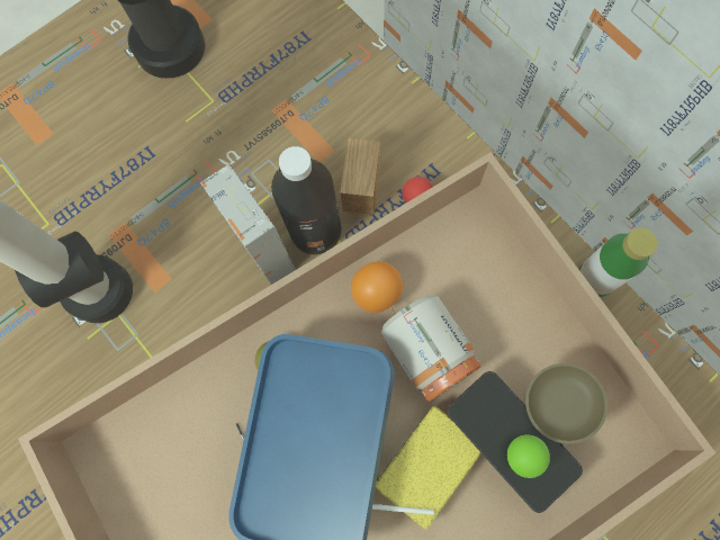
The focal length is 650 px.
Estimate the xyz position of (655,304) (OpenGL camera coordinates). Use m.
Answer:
(0.648, -0.075, -1.409)

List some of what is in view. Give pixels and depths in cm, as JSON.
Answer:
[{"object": "box", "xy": [249, 223], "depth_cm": 64.2}, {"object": "sponge", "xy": [429, 467], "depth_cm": 69.6}, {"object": "phone", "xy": [495, 432], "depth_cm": 69.4}, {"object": "block", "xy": [360, 176], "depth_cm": 76.4}]

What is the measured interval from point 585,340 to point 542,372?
0.100 metres

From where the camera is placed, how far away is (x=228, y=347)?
2.542 ft

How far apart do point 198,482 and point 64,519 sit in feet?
0.453

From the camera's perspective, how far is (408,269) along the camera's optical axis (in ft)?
2.601

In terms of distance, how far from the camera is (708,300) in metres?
1.232

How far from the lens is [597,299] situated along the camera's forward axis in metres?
0.702

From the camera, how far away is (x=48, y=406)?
0.766 m

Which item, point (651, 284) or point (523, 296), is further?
point (651, 284)

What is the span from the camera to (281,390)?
0.708 m

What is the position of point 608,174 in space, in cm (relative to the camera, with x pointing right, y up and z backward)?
(47.0, 18.0, -122.0)

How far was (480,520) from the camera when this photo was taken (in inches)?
28.15

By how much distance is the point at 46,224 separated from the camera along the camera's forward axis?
826 millimetres

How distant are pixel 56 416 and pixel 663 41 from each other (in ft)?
2.946

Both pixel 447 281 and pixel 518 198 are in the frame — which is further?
pixel 447 281

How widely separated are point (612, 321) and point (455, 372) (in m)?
0.181

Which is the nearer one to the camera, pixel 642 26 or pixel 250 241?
pixel 250 241
